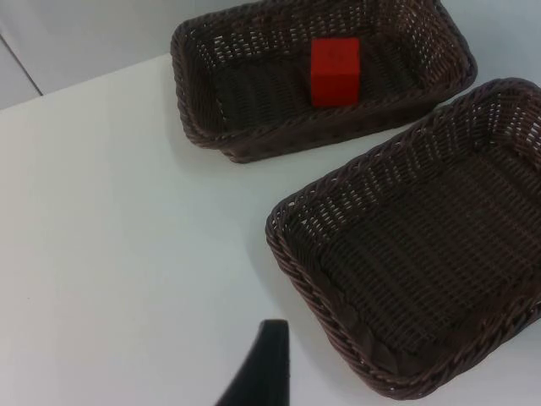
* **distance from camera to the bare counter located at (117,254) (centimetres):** 52
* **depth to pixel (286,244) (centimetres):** 43
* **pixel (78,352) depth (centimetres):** 47
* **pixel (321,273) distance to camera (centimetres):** 46
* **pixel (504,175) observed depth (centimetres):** 50
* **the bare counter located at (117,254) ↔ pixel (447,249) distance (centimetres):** 32
